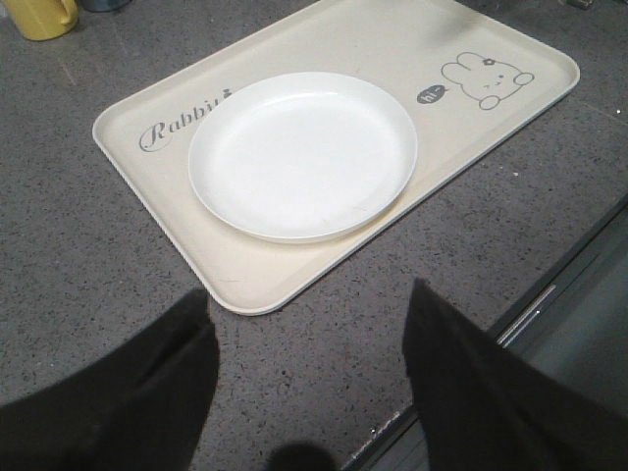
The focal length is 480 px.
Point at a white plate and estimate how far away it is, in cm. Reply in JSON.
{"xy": [304, 154], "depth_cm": 40.0}
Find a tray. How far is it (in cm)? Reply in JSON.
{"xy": [472, 78], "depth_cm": 44.2}
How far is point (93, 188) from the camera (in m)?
0.404
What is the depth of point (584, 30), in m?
0.472
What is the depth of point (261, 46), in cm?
50.1
